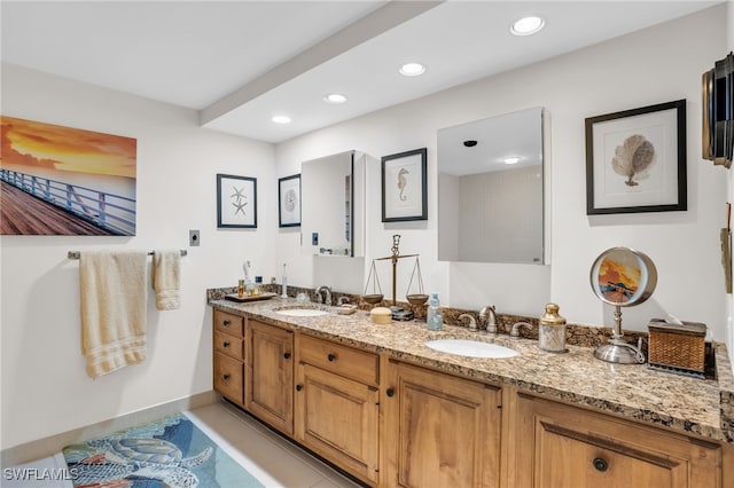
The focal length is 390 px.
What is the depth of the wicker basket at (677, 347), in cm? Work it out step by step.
Opposite edges: (647, 347), (705, 347)
Real size ≈ 21.0 cm
Size in pixels = 705 - 647 = 58 px
Distance = focal length * real size / size in pixels = 390 * 21.0 / 58 = 141.2 cm
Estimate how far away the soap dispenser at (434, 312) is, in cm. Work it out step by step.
Opposite edges: (435, 293), (435, 331)
Real size ≈ 20.9 cm
Size in pixels = 331 - 293 = 38 px
Distance = focal length * real size / size in pixels = 390 * 20.9 / 38 = 214.5 cm
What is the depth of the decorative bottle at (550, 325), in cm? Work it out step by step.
Opposite edges: (551, 302), (552, 352)
Real size ≈ 21.9 cm
Size in pixels = sqrt((552 - 551)^2 + (352 - 302)^2) = 50 px
Distance = focal length * real size / size in pixels = 390 * 21.9 / 50 = 170.8 cm
